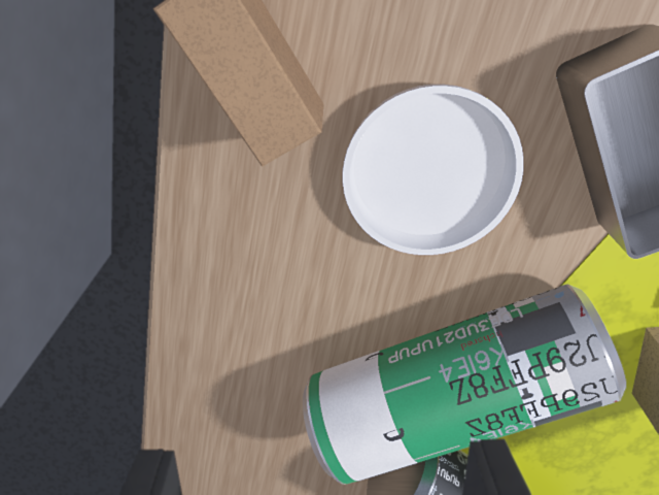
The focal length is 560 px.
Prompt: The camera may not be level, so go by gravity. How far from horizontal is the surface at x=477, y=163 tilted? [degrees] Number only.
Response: 0

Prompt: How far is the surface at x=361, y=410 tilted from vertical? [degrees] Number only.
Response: 42

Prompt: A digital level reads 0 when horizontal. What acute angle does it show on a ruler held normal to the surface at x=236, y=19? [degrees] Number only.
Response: 90

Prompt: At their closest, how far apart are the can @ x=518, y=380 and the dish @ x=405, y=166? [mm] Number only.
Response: 34

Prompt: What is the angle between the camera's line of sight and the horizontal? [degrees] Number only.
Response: 61

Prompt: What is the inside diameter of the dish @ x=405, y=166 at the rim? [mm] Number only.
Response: 67

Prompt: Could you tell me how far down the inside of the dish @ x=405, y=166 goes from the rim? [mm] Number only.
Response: 10

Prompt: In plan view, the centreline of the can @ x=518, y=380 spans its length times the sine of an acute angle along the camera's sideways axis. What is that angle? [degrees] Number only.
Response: 64

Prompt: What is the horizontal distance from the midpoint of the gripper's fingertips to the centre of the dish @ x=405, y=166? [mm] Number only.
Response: 45

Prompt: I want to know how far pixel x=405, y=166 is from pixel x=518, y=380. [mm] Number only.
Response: 98

